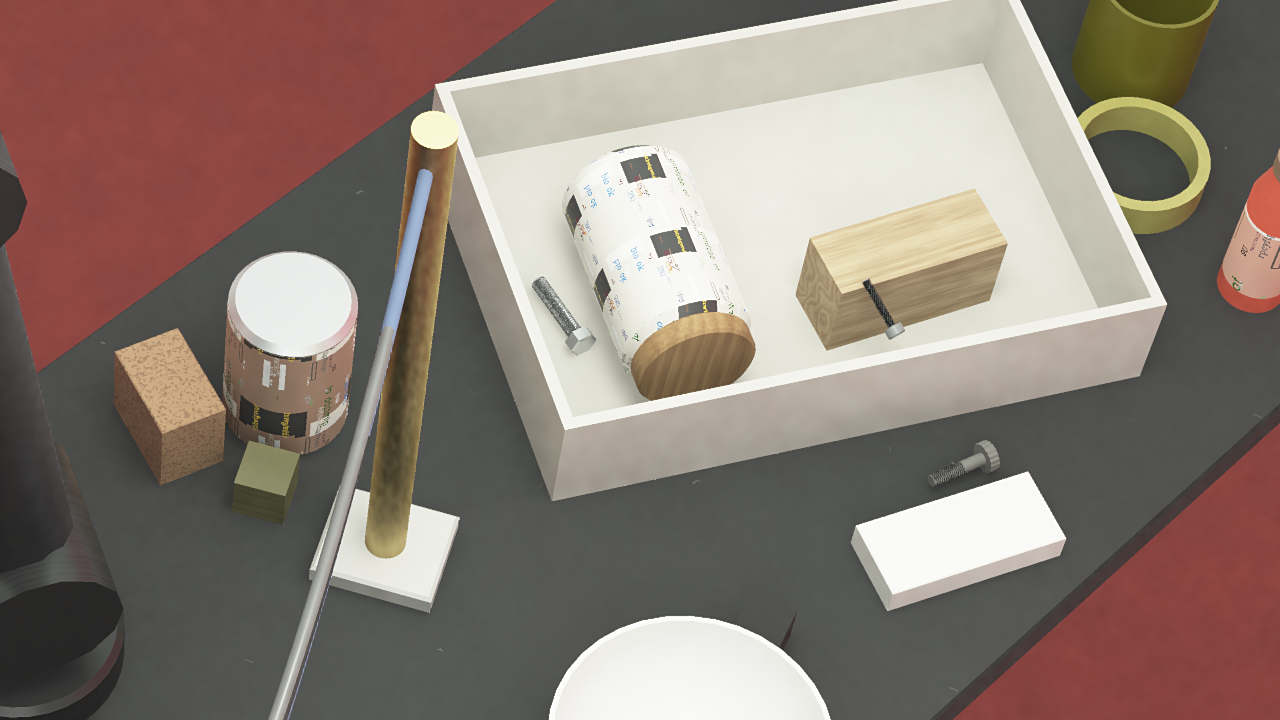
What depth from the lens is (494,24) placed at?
3712mm

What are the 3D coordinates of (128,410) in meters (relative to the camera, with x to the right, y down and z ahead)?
(-0.297, 0.029, 2.295)

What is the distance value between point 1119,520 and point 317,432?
481mm

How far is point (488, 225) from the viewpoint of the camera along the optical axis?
2.334 metres

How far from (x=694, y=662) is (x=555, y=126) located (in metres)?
0.396

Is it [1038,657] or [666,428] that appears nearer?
[666,428]

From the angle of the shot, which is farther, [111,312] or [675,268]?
[111,312]

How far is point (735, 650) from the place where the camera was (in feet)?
7.296

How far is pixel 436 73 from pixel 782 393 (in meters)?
1.424

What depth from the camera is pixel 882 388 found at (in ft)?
7.655

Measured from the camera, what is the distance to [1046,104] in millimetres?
2459

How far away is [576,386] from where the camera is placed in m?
2.363

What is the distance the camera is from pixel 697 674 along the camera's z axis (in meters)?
2.233

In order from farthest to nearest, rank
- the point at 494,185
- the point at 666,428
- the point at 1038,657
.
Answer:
the point at 1038,657 → the point at 494,185 → the point at 666,428

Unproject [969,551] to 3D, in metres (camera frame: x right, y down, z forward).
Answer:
(0.193, 0.112, 2.307)

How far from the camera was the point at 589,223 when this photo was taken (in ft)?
7.744

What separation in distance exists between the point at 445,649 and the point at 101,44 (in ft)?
4.970
